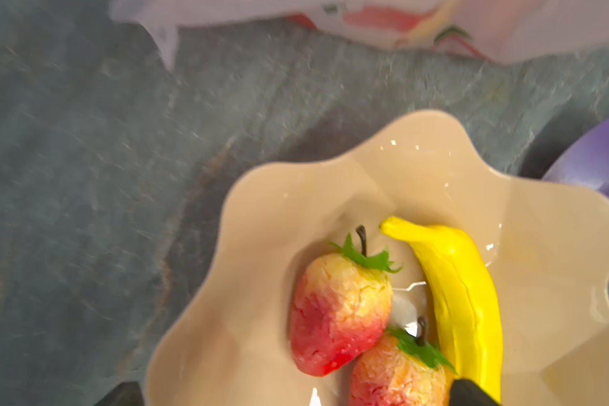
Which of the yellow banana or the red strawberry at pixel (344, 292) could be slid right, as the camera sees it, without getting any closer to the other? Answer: the yellow banana
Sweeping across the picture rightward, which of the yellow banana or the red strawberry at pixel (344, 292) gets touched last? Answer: the yellow banana
